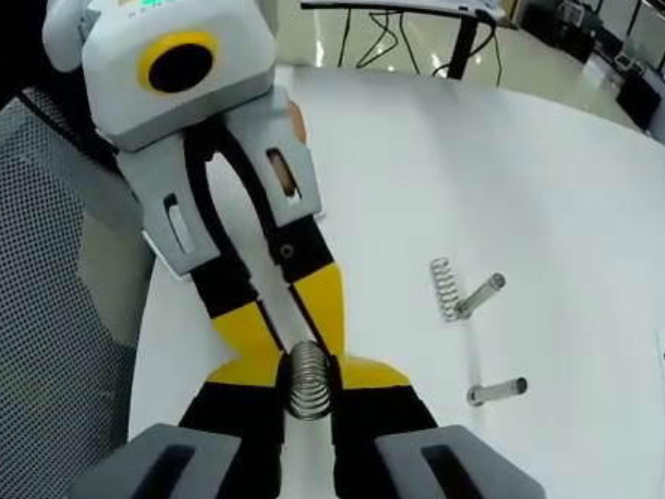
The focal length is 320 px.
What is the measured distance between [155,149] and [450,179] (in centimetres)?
28.5

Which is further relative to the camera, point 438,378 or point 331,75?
point 331,75

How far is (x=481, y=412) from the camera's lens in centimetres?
20.0

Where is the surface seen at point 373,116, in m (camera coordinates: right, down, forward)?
(0.052, -0.160, 0.358)

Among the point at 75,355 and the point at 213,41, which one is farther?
the point at 75,355

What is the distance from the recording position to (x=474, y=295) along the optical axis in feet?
0.714

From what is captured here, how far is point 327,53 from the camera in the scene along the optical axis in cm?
196.3

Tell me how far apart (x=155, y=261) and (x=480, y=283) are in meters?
0.290

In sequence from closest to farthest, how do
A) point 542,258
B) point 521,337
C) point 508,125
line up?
point 521,337, point 542,258, point 508,125

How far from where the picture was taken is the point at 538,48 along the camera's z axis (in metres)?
2.788

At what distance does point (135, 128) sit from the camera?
0.313 feet

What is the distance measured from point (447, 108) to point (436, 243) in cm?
22.6

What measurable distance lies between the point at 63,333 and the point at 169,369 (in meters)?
0.085

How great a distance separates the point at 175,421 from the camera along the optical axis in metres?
0.179

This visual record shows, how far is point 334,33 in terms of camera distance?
7.098 ft

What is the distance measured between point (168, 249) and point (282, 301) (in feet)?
0.412

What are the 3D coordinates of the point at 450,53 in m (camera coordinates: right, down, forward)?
(1.040, -1.611, 2.176)

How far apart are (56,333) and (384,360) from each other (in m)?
0.236

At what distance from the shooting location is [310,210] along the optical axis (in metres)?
0.132

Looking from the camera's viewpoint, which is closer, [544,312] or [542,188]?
[544,312]

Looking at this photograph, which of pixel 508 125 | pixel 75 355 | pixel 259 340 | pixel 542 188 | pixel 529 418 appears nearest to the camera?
pixel 259 340

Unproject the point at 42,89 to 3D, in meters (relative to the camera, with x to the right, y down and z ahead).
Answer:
(-0.195, -0.104, 0.126)

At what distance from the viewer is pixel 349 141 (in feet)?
1.085
